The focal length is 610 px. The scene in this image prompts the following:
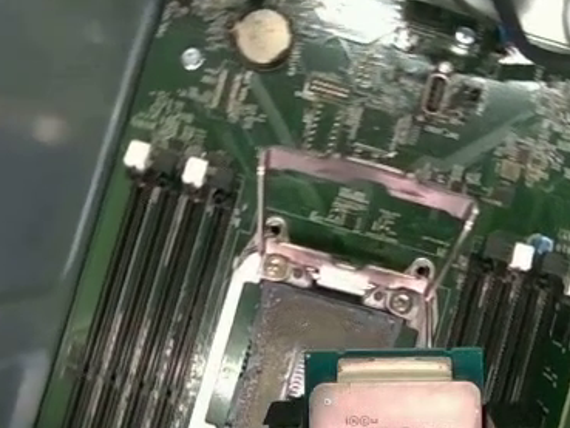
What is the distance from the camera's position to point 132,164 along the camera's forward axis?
21.4 cm

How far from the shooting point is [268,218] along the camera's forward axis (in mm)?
226

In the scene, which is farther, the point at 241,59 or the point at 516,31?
the point at 241,59

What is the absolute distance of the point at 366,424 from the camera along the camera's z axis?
0.14m

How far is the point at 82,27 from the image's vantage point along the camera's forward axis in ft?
0.61

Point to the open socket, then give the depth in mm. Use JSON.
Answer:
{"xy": [289, 343], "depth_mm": 221}

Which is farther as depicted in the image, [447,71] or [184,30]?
[184,30]

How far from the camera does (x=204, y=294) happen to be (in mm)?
227

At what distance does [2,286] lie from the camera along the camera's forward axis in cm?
18.8

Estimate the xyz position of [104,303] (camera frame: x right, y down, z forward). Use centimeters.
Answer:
(-6.4, 3.2, 23.0)

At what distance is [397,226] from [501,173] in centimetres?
4.3

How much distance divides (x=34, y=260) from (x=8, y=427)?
6.7 centimetres

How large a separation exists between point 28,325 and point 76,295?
0.078ft

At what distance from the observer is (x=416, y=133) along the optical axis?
0.727 feet

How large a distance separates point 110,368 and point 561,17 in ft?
0.71

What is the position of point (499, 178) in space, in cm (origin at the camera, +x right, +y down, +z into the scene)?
(7.9, -1.3, 21.7)

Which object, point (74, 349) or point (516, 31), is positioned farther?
point (74, 349)

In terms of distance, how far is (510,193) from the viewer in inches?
8.56
